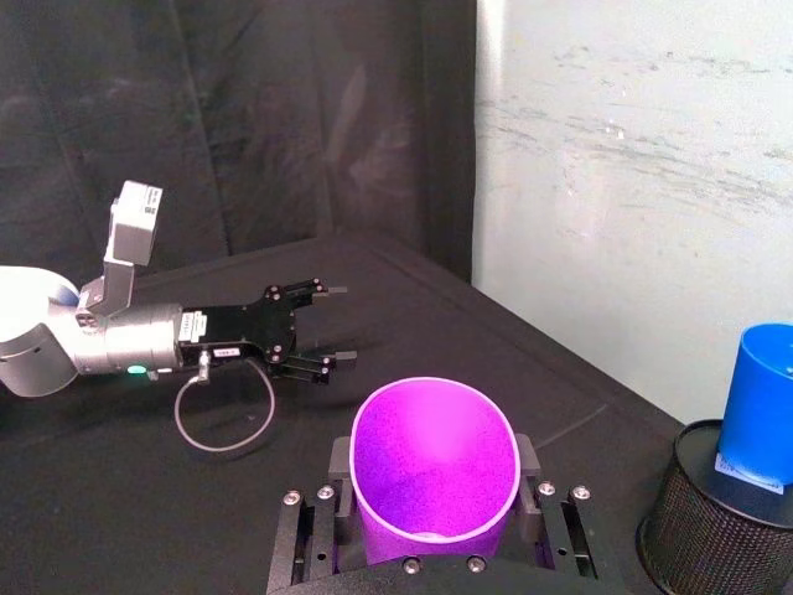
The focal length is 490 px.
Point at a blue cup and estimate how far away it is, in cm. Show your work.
Location: (756, 445)
Endpoints: (756, 326), (756, 477)
Apparent size = 477 - 326 = 151 px
Actual size ≈ 9.1 cm
Depth = focal length * actual size / apparent size = 490 * 9.1 / 151 = 29.5 cm
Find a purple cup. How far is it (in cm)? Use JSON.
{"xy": [434, 446], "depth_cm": 17.1}
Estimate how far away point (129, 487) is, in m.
0.419
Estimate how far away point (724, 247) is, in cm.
64.2
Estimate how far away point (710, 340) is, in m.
0.692
